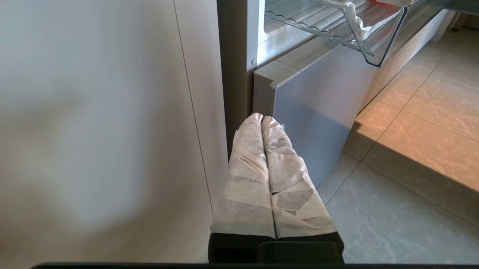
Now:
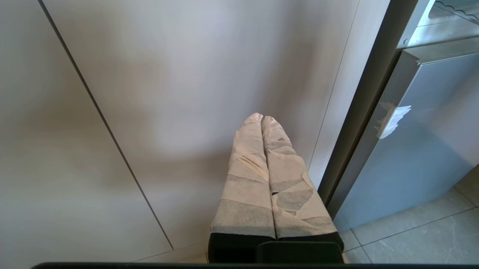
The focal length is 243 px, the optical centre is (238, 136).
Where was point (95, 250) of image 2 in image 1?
out of view
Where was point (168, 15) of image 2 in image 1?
out of view
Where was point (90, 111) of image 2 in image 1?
out of view
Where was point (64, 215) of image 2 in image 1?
out of view
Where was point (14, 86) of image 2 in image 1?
out of view
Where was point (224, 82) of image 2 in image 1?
[118, 145]
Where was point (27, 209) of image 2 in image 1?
out of view
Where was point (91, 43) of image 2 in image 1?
out of view
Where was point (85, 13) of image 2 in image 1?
out of view
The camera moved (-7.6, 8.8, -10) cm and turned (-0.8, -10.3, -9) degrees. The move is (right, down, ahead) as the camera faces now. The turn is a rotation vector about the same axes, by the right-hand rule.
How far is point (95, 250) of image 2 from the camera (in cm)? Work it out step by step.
Same point in image 1: out of view, so can't triangulate
Estimated depth ~ 79.0 cm
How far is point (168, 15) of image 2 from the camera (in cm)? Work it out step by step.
Same point in image 1: out of view, so can't triangulate
Estimated depth ~ 34.3 cm
